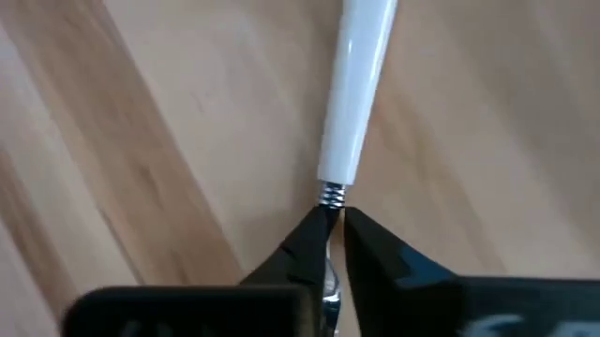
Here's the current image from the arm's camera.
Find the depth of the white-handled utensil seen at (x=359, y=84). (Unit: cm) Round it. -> Approximately 9 cm
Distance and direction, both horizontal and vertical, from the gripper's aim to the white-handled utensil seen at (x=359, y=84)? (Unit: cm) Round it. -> 1 cm to the right / 5 cm up
